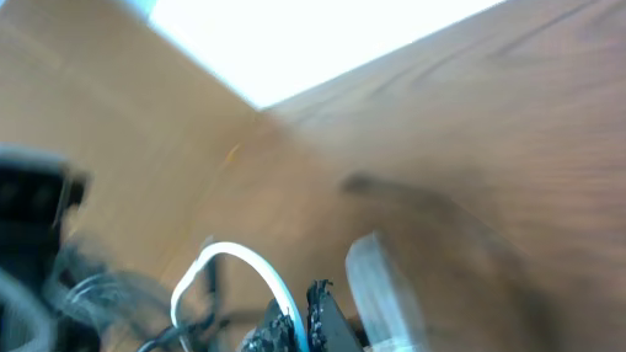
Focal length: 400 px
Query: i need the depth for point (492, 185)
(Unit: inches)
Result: 13.6 in
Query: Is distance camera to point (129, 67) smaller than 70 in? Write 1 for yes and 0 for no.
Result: 1
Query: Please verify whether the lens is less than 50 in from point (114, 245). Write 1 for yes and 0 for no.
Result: 1
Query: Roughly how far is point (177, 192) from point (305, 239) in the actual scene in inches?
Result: 20.4 in
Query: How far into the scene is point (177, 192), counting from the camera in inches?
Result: 36.8 in
